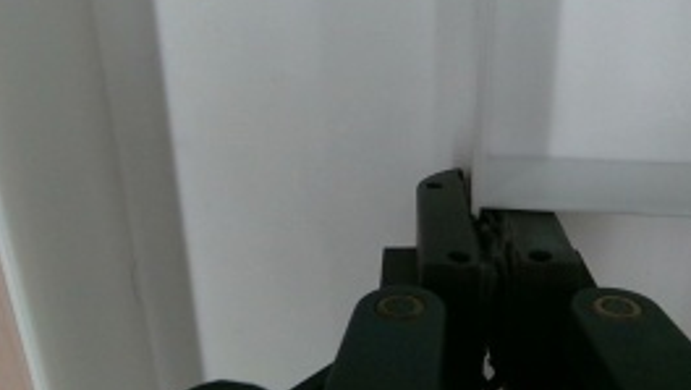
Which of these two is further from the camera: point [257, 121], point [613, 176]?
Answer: Point [257, 121]
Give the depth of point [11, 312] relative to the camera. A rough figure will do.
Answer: 157 millimeters
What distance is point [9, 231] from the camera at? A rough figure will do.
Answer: 103 millimeters
